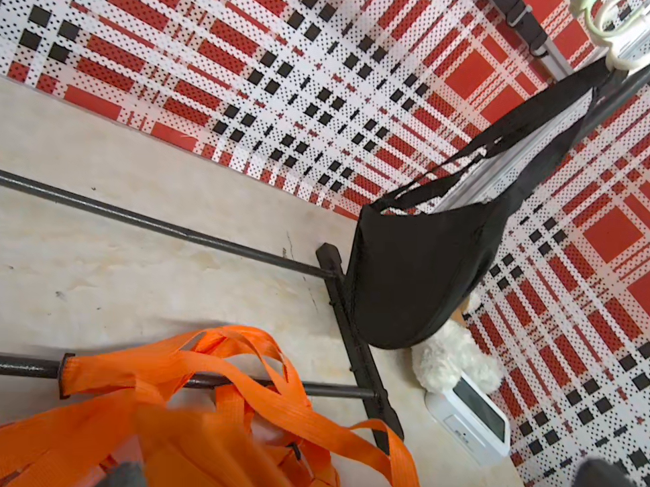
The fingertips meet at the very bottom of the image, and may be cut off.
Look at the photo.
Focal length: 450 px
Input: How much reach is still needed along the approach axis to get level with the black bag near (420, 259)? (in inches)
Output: 15.8 inches.
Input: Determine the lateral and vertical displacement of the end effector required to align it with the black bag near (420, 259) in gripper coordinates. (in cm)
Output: Right: 7.5 centimetres and down: 18.2 centimetres.
